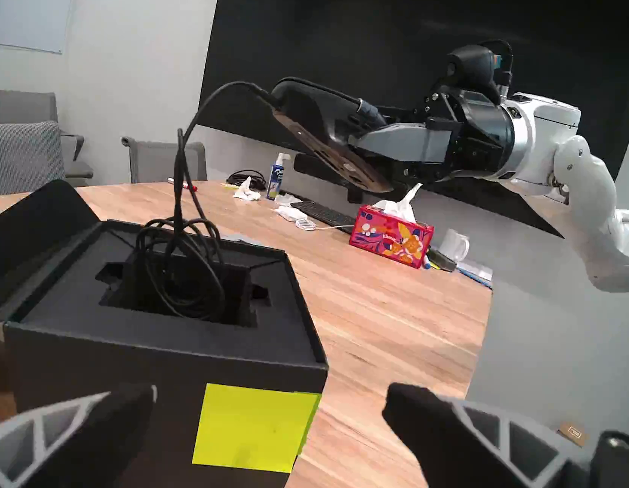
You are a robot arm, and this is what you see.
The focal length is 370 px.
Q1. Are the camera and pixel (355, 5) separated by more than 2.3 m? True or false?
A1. False

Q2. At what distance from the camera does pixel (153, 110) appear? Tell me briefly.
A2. Roughly 2.01 m.

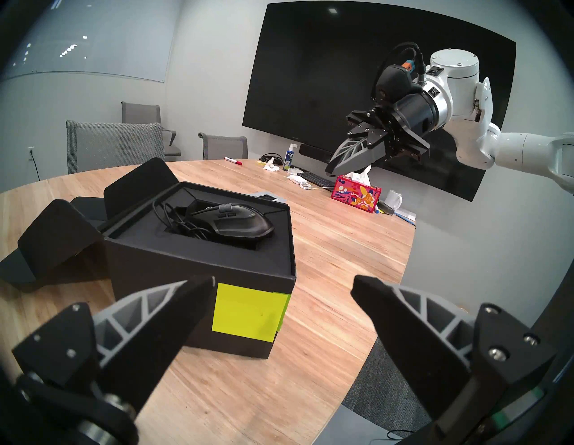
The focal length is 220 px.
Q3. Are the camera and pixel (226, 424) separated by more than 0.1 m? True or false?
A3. True

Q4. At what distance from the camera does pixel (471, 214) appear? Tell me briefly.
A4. Roughly 1.17 m.

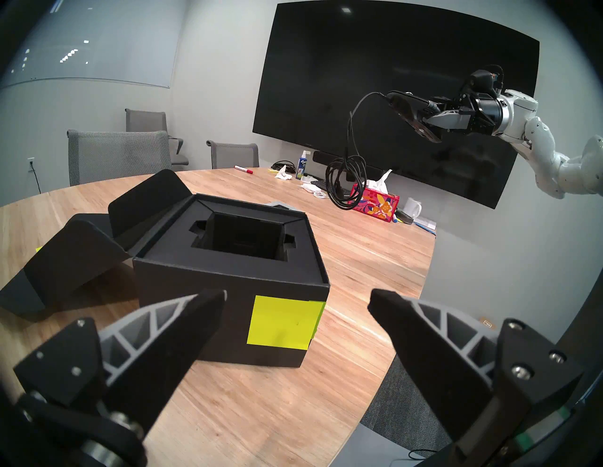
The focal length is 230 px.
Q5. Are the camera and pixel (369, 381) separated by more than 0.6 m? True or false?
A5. False

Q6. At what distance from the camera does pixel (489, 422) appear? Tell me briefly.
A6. Roughly 0.04 m.

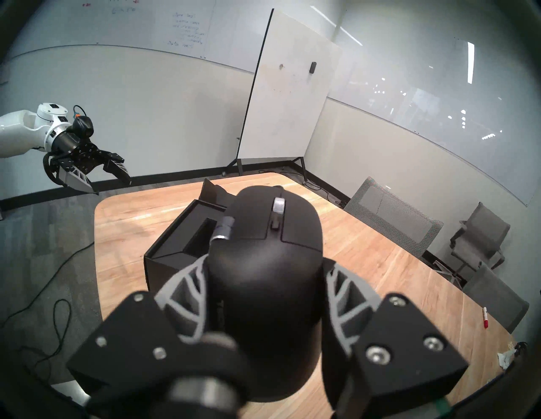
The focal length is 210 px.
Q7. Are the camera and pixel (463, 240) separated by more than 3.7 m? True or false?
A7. False

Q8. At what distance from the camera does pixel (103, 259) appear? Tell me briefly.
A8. Roughly 0.46 m.

